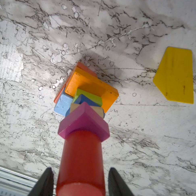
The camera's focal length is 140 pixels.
- Tell me the sideways offset of the flat red-orange brick at 85,67 relative to the end effector.
- Right: 0.6 cm
- Looking at this frame, how far are the fingertips from the magenta block at 83,120?
- 3.6 cm
- how much do we shift the wrist sideways to center the fingers on the light blue block at 63,105
- Left: 2.0 cm
